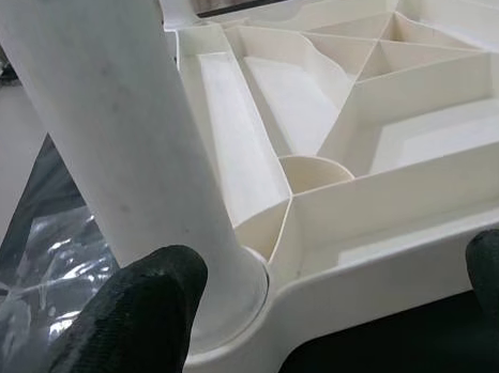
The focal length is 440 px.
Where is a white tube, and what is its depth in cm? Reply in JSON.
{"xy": [72, 16], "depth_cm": 9.4}
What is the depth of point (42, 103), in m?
0.104
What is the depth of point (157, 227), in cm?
11.8
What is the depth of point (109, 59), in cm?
10.0
